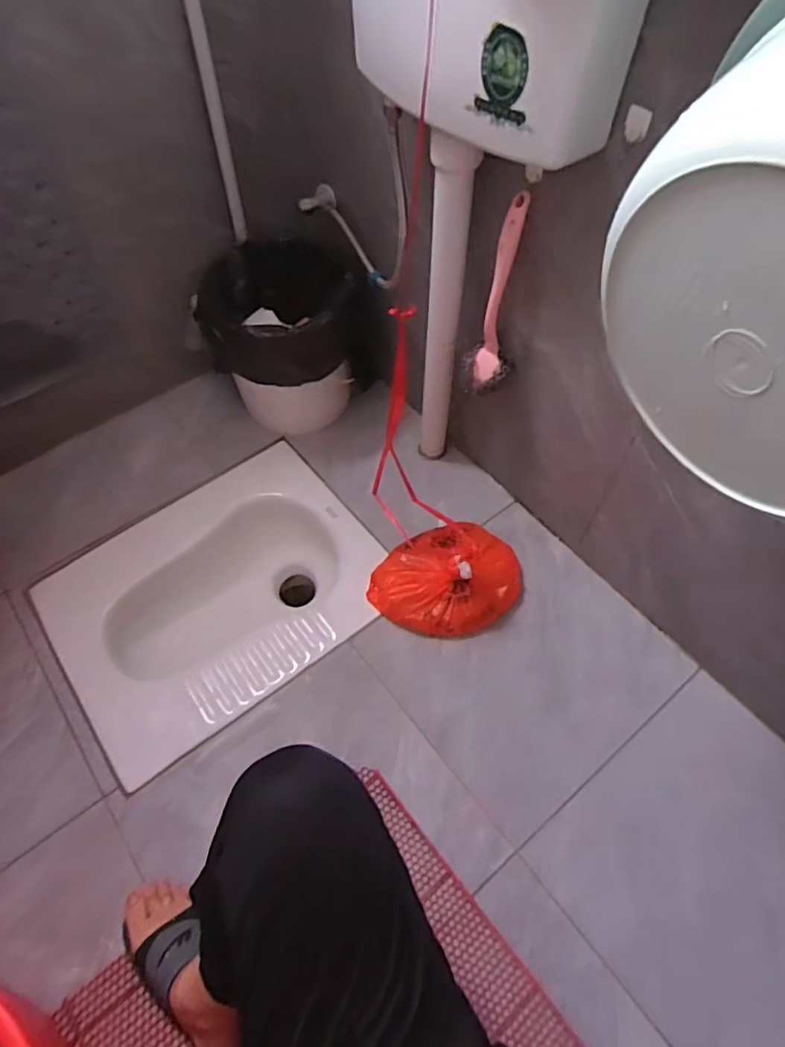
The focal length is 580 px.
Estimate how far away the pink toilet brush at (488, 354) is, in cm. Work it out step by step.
Edge pixels: (513, 197), (488, 388)
True size across the view: about 26.0 cm
Size in pixels = sqrt((513 - 488)^2 + (388 - 197)^2) = 193 px
Depth = focal length * true size / size in pixels = 580 * 26.0 / 193 = 78.1 cm
